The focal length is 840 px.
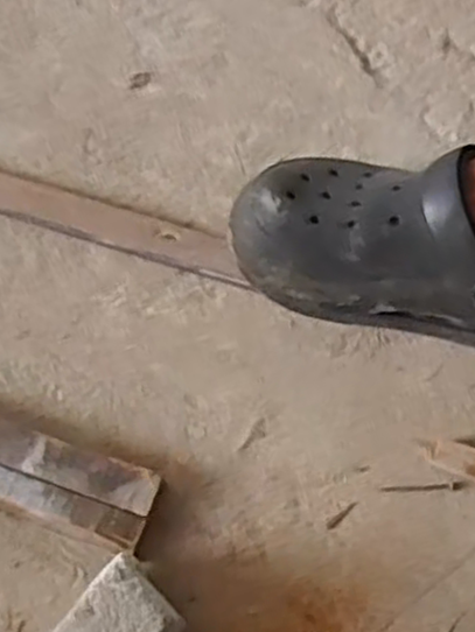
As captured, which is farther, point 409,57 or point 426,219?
point 409,57

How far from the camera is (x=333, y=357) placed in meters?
0.626

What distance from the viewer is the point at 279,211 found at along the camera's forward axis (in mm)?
571

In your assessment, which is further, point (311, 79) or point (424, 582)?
point (311, 79)

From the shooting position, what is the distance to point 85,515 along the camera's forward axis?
0.566 m

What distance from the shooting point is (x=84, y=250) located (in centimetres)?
65.6

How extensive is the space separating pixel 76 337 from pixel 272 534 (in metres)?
0.207

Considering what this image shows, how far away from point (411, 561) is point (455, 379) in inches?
5.46

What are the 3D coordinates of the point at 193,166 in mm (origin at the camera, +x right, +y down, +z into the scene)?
(-34, -113, 685)

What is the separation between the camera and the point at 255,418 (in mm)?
610

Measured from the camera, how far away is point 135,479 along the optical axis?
1.880ft

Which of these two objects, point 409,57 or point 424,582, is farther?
point 409,57

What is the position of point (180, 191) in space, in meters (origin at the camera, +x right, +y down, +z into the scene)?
(-0.043, -0.092, 0.675)

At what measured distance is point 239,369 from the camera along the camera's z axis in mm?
625

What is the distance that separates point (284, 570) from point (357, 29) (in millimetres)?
443

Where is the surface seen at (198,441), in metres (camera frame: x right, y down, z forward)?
(-0.028, 0.092, 0.605)

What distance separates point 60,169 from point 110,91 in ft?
0.258

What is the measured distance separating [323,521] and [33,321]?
26.3 cm

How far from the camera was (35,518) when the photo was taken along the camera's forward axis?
1.861 ft

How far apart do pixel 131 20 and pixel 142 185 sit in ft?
0.489

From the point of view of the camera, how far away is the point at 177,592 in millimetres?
564
